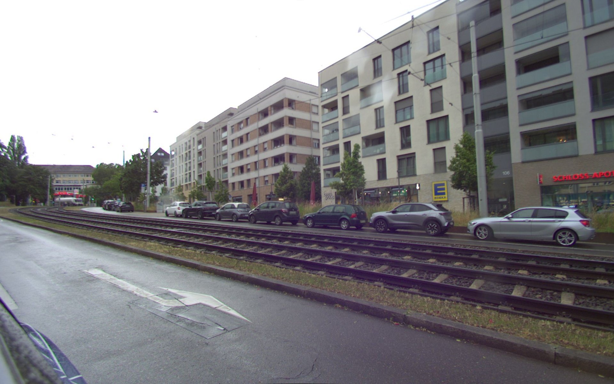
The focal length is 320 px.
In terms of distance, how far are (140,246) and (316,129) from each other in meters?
47.5

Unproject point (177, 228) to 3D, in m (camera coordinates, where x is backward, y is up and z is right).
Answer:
(-17.21, -2.00, -6.70)

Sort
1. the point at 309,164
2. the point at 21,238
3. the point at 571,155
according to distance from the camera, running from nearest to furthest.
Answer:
the point at 21,238, the point at 571,155, the point at 309,164

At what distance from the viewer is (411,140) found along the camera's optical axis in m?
32.6

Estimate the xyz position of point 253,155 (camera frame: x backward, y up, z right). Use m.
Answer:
(-58.47, 6.26, -8.89)

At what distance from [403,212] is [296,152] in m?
36.7

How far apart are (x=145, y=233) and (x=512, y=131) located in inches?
1066

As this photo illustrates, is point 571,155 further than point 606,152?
Yes

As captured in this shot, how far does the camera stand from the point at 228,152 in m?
67.0

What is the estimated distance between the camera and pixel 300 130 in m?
52.3

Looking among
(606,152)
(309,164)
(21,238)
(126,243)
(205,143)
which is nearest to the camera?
(126,243)

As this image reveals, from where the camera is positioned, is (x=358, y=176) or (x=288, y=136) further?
(x=288, y=136)

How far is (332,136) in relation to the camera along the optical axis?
41.7m

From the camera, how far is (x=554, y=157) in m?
23.2

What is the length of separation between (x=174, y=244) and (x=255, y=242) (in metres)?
2.80

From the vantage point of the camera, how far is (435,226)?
14841 millimetres

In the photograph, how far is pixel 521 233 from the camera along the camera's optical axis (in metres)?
12.6

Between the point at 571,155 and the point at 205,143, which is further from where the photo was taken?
the point at 205,143

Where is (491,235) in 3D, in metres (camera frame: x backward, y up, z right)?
(-13.17, -1.78, 7.83)

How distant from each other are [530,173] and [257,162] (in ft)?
138

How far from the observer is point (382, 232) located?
1645 cm

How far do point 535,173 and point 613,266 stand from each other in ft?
66.4

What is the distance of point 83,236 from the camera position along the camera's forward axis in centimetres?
1226
